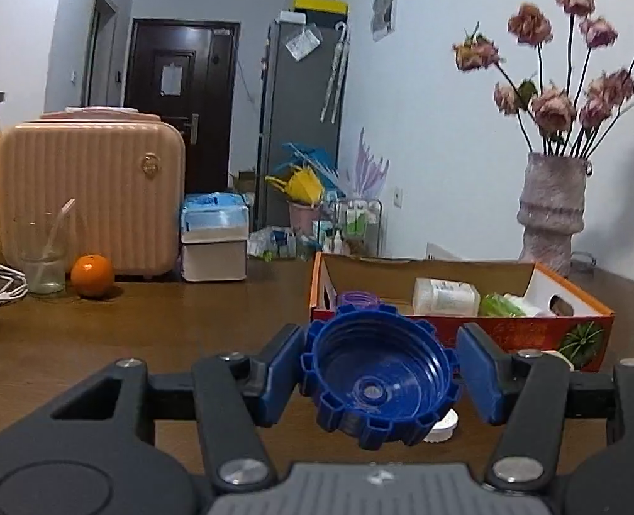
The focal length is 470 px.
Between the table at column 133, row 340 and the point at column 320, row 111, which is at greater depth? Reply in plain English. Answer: The point at column 320, row 111.
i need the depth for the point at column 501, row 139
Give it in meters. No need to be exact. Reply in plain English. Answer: Its depth is about 1.3 metres.
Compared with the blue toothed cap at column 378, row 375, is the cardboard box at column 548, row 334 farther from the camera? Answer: yes
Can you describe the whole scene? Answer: This is an indoor room with pale walls, seen from behind a two-fingered gripper over a brown tabletop. An open-topped box with a few items inside sits ahead, with a ribbed pinkish suitcase, a glass and a round orange fruit to the left and a vase of pink, dried-looking flowers to the right. A dark door and a tall grey appliance that looks like a fridge stand in the background.
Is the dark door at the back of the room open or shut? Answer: The dark door is shut.
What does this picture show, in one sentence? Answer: A gripper holds a blue toothed cap above a brown table that has a box, a suitcase, an orange fruit and a vase of flowers on or around it.
